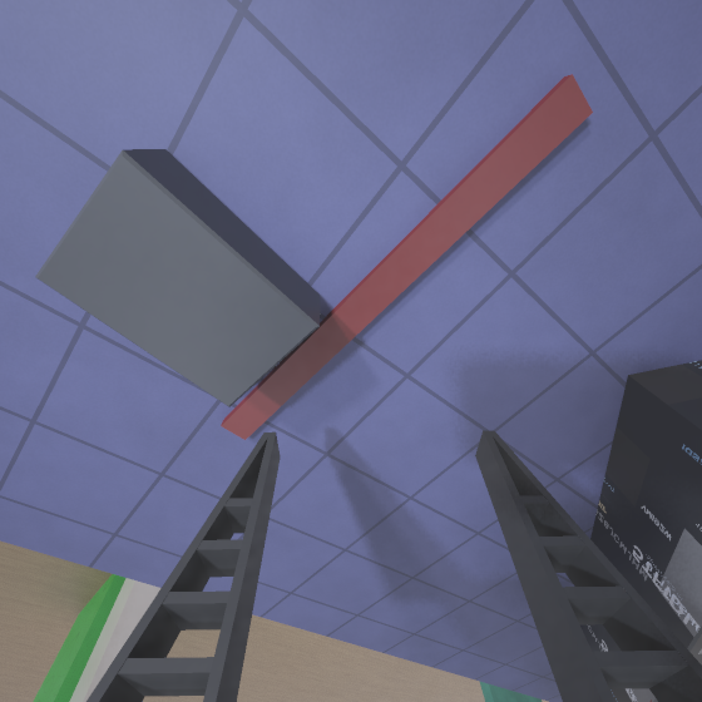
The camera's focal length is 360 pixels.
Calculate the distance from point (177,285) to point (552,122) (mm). 106mm
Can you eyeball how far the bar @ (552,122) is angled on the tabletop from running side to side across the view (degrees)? 46°
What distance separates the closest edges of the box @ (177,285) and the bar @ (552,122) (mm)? 7mm
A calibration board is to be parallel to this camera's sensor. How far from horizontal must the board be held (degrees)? 30°
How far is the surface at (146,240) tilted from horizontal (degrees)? 0°
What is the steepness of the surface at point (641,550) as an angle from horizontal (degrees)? 90°
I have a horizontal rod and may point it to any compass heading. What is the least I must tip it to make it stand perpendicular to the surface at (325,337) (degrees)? 90°
